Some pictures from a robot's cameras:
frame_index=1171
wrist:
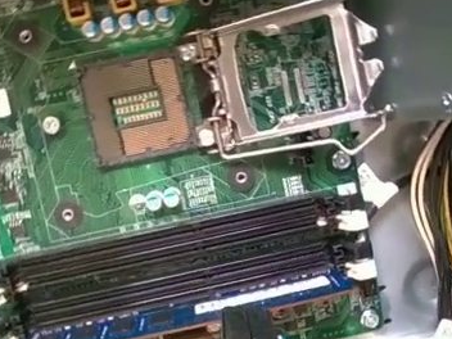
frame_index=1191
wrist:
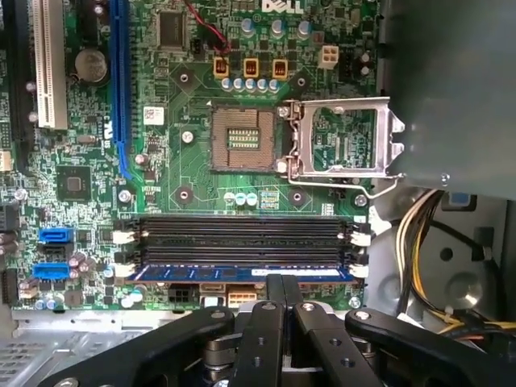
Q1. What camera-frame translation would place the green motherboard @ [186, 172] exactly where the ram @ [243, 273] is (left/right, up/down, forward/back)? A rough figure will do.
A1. 0.04 m right, 0.06 m down and 0.01 m back

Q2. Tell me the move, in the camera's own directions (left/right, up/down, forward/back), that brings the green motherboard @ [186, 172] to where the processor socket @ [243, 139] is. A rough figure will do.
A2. 0.04 m right, 0.02 m up and 0.00 m back

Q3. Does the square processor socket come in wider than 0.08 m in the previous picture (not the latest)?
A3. no

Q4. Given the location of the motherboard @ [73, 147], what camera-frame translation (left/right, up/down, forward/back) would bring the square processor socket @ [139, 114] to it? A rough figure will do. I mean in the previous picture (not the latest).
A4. 0.03 m left, 0.01 m down and 0.00 m forward

